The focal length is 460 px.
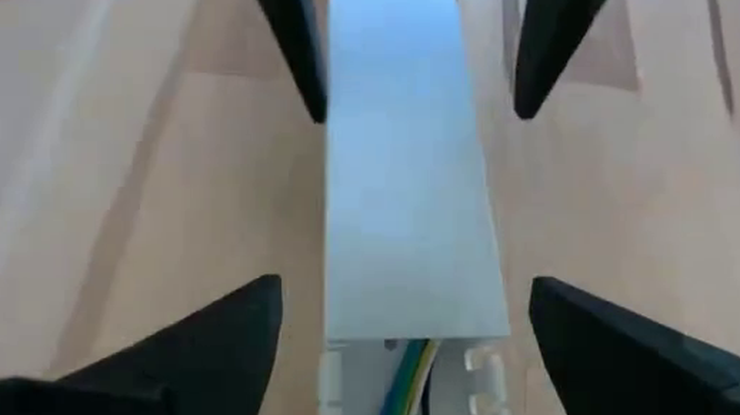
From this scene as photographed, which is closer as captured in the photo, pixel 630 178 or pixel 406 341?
pixel 406 341

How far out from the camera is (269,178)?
19.7 centimetres

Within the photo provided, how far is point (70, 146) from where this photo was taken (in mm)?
196

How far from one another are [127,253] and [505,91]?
18.2 cm

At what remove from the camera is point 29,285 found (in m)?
0.172

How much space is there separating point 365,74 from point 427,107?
0.024 meters

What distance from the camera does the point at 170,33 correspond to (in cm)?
22.3

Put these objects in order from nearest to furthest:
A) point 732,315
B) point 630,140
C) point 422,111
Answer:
point 422,111
point 732,315
point 630,140

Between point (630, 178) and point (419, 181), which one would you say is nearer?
point (419, 181)

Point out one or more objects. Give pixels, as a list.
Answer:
- cables [407,385]

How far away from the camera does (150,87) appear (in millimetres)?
210

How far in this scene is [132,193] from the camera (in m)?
0.189

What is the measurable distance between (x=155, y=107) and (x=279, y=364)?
160 millimetres

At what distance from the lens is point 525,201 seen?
0.664ft

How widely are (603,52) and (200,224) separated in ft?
0.705

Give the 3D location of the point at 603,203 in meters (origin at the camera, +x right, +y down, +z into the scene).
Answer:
(0.103, -0.002, 0.205)

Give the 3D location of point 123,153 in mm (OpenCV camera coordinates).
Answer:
(-105, -23, 196)

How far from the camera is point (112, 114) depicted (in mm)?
203
